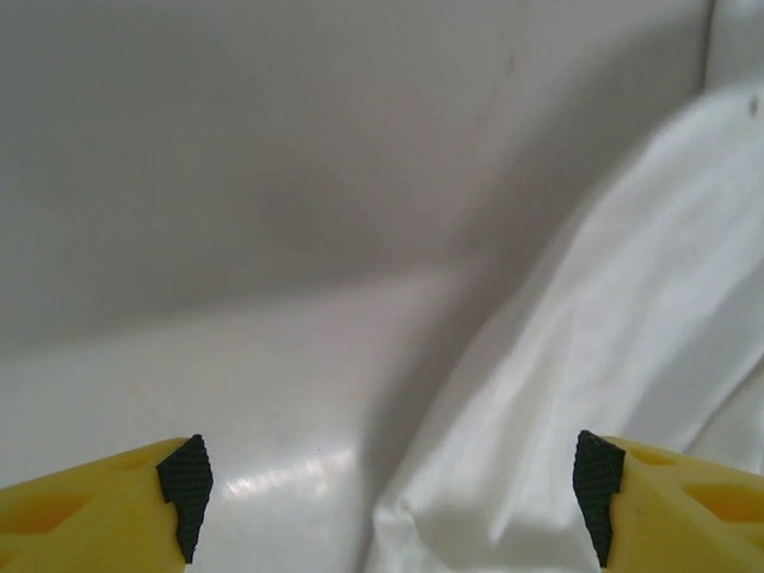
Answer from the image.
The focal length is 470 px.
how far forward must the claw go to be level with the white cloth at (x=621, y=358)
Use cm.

6.9

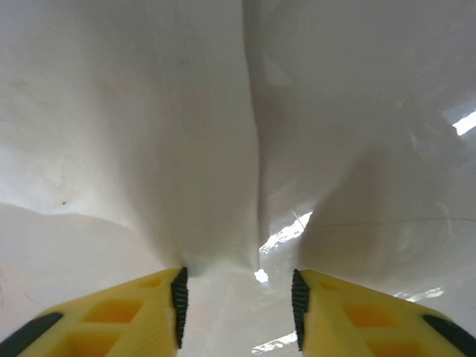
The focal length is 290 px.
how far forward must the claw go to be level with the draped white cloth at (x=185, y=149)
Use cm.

1.2

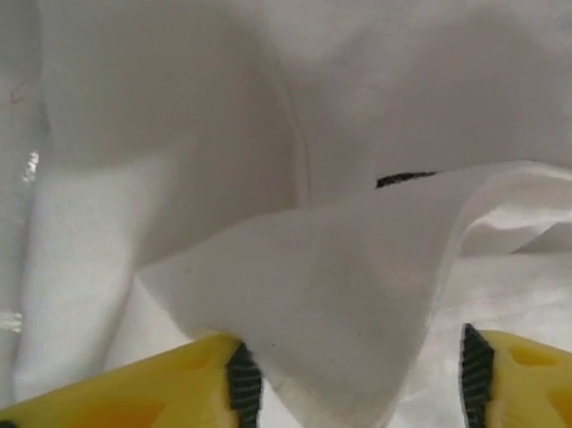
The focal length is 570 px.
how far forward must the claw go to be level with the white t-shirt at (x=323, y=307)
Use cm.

0.8

